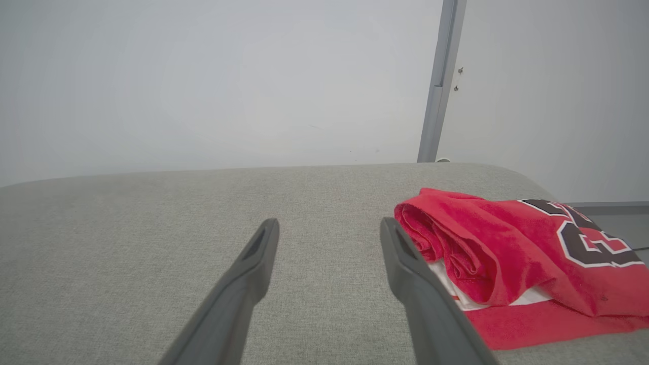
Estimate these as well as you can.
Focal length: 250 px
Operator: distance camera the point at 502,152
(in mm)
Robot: 699 millimetres
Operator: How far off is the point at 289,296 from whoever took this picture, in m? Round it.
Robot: 0.22 metres
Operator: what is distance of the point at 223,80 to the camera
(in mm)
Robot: 524 millimetres
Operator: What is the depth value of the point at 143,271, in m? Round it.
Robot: 0.25 metres
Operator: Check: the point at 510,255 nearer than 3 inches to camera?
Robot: No
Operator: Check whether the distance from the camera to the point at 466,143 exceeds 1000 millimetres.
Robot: No
